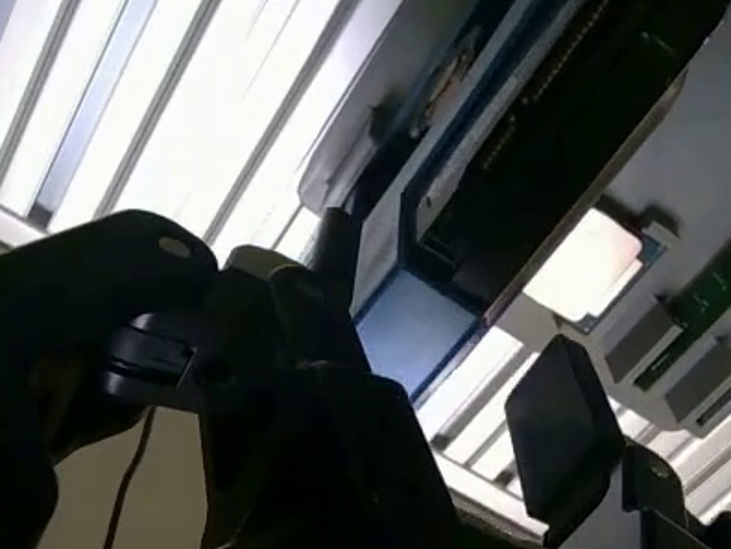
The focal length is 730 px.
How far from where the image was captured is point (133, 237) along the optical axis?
0.341ft

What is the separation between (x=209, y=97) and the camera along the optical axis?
278mm

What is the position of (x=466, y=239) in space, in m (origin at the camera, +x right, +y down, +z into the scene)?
(0.018, -0.006, 0.132)

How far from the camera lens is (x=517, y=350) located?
315 mm

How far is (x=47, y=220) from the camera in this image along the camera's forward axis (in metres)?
0.306

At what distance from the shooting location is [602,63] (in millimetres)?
120

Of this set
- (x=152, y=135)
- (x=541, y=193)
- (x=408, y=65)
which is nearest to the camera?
(x=541, y=193)

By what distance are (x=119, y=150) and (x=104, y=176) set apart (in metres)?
0.013

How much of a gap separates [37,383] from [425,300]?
0.229 ft

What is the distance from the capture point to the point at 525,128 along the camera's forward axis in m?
0.125

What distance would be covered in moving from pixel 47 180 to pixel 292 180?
9.6 centimetres

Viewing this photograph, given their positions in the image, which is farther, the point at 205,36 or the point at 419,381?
the point at 205,36

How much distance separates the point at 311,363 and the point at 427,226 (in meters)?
0.045

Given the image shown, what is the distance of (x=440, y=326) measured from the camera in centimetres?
13.5

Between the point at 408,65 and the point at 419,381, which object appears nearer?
the point at 419,381

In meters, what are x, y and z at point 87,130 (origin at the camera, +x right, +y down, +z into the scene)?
(-0.104, -0.053, 0.288)

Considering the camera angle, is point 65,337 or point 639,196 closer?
point 65,337

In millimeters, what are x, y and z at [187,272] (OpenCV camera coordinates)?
(-24, 0, 103)

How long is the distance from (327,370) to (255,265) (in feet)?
0.106

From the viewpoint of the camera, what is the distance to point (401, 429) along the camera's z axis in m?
0.088

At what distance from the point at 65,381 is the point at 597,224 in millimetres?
218

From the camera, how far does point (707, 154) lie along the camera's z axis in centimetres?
26.5

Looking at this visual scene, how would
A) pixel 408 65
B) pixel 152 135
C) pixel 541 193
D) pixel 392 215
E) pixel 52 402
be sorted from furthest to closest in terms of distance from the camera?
pixel 152 135
pixel 408 65
pixel 392 215
pixel 541 193
pixel 52 402
